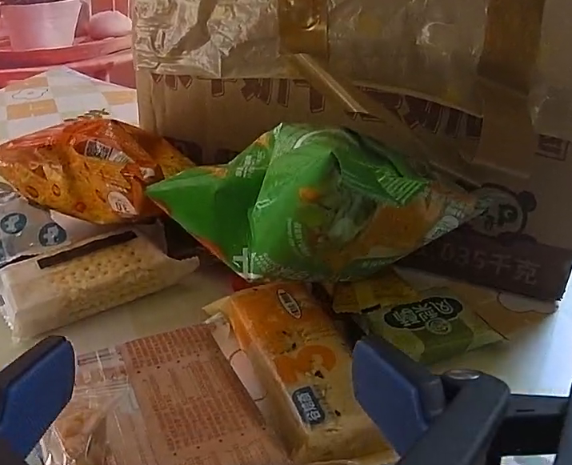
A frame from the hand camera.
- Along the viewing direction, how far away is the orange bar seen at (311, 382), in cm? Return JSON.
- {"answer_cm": 23.3}
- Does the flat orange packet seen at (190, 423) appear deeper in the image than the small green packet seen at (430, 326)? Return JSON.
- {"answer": false}
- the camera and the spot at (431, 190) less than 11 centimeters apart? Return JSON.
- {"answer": false}
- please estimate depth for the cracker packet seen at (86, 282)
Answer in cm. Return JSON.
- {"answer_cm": 29.8}
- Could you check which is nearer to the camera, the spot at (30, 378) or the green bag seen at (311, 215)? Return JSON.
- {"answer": "spot at (30, 378)"}
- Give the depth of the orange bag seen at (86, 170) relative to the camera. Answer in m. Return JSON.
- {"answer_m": 0.301}
